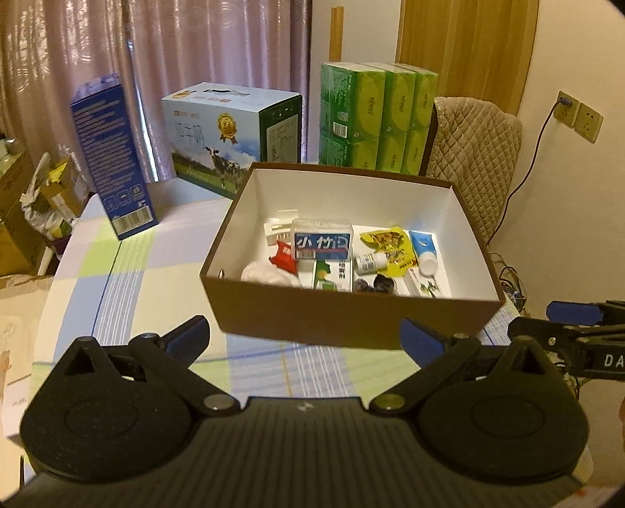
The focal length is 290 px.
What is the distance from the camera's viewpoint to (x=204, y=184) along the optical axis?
1.972ft

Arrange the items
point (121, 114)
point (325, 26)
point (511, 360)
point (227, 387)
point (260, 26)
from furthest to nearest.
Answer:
point (260, 26) → point (325, 26) → point (121, 114) → point (227, 387) → point (511, 360)

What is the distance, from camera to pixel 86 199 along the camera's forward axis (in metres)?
0.92

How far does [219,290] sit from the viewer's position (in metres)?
0.30

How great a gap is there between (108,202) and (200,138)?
21.4cm

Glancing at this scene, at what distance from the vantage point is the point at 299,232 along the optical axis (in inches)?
15.37

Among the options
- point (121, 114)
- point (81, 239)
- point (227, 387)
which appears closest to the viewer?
point (227, 387)

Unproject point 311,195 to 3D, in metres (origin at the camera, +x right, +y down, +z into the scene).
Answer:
(0.009, -0.090, 0.495)

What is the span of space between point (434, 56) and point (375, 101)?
0.30 m

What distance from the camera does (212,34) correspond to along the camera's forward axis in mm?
1046

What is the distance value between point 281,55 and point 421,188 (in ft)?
3.58

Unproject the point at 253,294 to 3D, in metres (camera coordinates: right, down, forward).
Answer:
(-0.054, 0.048, 0.297)

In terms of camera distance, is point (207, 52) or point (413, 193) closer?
point (413, 193)

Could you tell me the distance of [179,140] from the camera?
0.55 m

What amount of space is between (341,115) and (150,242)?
0.41 m

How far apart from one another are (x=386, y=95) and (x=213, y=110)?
310mm

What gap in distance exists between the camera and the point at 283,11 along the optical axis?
978 millimetres

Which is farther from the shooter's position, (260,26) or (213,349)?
(260,26)

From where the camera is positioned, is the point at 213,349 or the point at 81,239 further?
the point at 81,239

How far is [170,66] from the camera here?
1.07 metres

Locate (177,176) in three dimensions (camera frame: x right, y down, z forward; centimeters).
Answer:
(-30.6, -17.2, 63.9)

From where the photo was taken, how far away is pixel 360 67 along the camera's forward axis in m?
0.44

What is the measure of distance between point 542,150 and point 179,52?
1.50m
